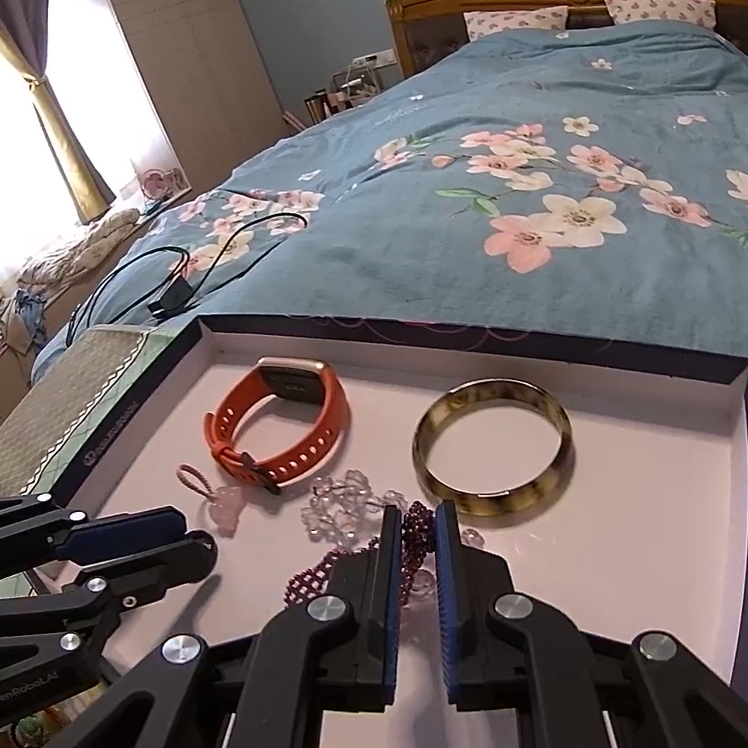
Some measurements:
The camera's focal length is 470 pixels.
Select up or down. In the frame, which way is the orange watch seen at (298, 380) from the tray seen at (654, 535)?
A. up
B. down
A. up
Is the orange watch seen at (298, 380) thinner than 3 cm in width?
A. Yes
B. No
B. No
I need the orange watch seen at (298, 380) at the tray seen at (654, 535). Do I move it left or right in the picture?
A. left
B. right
B. right
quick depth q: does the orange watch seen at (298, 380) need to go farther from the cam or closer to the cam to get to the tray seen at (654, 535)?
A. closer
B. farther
A. closer
